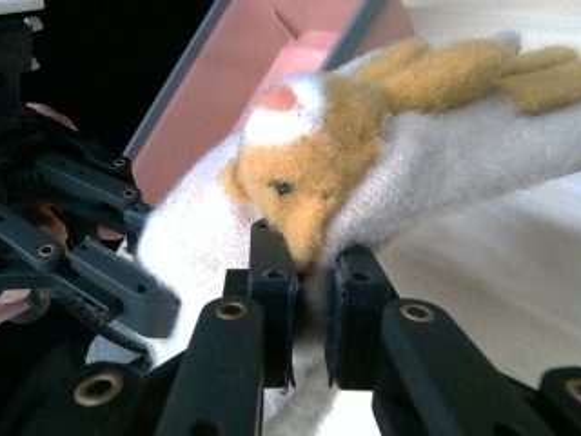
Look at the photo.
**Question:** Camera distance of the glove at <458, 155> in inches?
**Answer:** It's about 3.8 inches away.

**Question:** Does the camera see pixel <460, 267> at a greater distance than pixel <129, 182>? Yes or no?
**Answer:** yes

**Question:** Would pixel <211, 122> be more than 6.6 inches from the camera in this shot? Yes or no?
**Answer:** yes

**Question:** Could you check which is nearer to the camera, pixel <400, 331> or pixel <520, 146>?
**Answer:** Pixel <400, 331> is closer to the camera.

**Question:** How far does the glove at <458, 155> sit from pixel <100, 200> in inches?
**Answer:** Just about 5.6 inches.

